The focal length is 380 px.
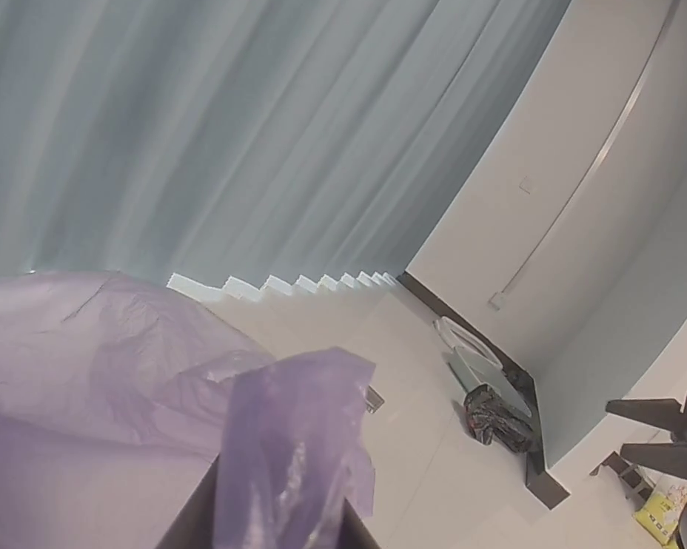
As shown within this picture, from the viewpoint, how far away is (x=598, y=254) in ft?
7.109

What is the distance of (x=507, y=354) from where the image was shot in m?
2.374

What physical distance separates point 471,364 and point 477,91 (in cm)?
123.2

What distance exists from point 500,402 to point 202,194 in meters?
1.279

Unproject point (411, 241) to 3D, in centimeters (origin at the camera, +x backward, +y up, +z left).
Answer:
(-222.4, 18.4, -39.0)

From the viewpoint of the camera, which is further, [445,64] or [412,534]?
[445,64]

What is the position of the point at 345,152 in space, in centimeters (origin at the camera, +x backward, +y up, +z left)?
(-108.5, 34.9, -1.2)

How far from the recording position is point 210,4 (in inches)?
18.95

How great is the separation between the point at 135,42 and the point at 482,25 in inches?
49.32

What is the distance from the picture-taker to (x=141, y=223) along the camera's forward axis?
2.371 feet

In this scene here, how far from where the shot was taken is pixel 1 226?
422 millimetres

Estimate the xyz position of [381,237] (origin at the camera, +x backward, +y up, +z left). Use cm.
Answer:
(-178.8, 16.6, -17.7)

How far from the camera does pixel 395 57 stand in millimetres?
964

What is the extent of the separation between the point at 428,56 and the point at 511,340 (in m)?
1.833

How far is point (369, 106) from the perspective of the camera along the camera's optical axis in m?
1.025

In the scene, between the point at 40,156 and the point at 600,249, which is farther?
the point at 600,249

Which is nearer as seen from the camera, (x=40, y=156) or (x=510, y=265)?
(x=40, y=156)

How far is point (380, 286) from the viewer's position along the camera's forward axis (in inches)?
85.66

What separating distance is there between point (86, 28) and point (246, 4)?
0.259 metres

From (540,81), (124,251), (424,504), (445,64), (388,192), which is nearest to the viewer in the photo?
(124,251)

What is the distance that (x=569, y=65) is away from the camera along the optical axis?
206.6 cm

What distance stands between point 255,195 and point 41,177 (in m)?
0.527

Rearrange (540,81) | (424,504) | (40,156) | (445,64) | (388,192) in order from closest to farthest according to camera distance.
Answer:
(40,156), (424,504), (445,64), (388,192), (540,81)
